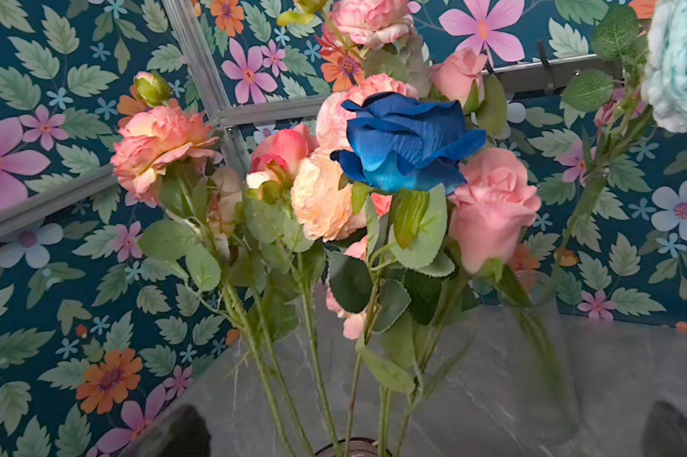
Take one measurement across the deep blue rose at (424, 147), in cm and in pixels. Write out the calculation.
Actual size ~ 5.8 cm
Edge pixels: (346, 135), (473, 155)
Apparent size = sqrt((473 - 346)**2 + (155 - 135)**2) = 129 px
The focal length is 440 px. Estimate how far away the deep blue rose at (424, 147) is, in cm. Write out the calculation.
Distance from the camera = focal length * actual size / apparent size = 440 * 5.8 / 129 = 19.8 cm
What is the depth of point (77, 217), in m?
0.74
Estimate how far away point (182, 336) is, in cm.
89.2
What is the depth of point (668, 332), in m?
0.67
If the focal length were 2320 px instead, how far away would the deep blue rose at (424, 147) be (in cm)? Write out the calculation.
Distance from the camera = focal length * actual size / apparent size = 2320 * 5.8 / 129 = 104.3 cm
